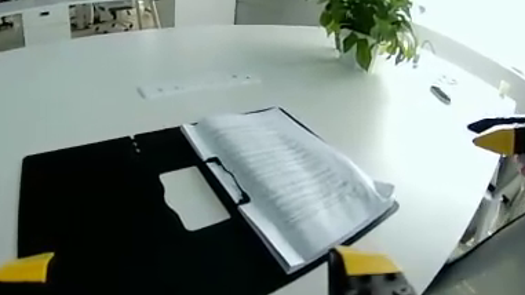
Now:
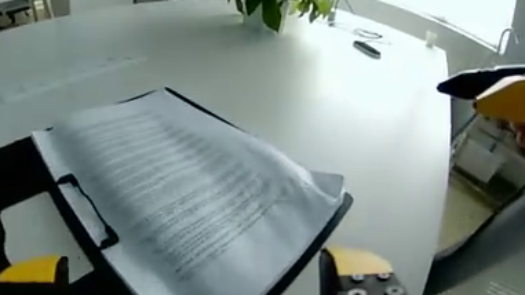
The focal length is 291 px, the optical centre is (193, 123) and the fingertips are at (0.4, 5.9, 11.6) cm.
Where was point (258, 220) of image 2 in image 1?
[336, 203]
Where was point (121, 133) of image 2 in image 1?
[251, 135]
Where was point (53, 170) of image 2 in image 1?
[202, 152]
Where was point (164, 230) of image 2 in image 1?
[281, 198]
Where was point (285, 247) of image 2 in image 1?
[351, 222]
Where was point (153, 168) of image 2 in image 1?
[274, 161]
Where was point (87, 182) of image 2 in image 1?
[229, 164]
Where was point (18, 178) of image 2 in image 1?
[171, 154]
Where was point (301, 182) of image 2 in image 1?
[366, 186]
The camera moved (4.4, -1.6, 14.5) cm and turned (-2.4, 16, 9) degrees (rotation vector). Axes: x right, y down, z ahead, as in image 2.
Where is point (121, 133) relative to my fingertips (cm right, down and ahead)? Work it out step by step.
Same point in image 1: (251, 135)
Lens distortion: small
Without the rotation = (251, 135) rotated by (2.4, -16, -9) degrees = (169, 120)
Parallax in x = 169 − 121 = 48 px
Pixels from centre = 169 − 193 = -24 px
Depth = (focal length × move right − pixels from centre × move ahead) ÷ parallax = (291 × 4.4 − (-24) × 14.5) ÷ 48 = (1280.4 − (-348)) ÷ 48 = 1628.4 ÷ 48 = 33.9 cm
Right of the camera ≈ -8.6 cm
Down from the camera ≈ 1.1 cm
Offset = (right, down, depth) − fingertips = (-8.6, 1.1, 33.9) − (0.4, 5.9, 11.6) = (-9.0, -4.8, 22.3) cm
If I closed now, would that point be between the fingertips? no
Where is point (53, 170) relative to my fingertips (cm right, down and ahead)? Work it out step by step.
Same point in image 1: (202, 152)
Lens distortion: too large to triangulate
Depth by eye ≈ 27.0 cm
Right of the camera ≈ -14.4 cm
Down from the camera ≈ 4.7 cm
Offset = (right, down, depth) − fingertips = (-14.4, 4.7, 27.0) − (0.4, 5.9, 11.6) = (-14.8, -1.2, 15.4) cm
If I closed now, would that point be between the fingertips? no
